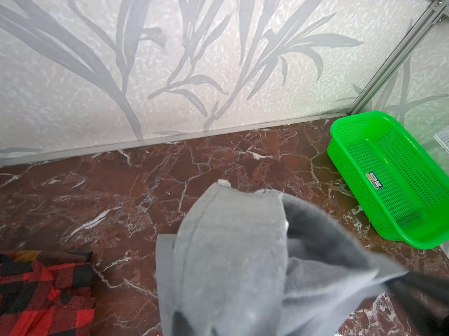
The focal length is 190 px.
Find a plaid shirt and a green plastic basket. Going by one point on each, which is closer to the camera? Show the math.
Plaid shirt: at (41, 302), depth ≈ 31.5 cm
Green plastic basket: at (417, 209), depth ≈ 58.0 cm
Compare the depths: 31.5 < 58.0
Closer to the camera: plaid shirt
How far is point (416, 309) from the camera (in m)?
0.178
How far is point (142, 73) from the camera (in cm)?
43.3
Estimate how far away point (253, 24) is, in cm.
41.8
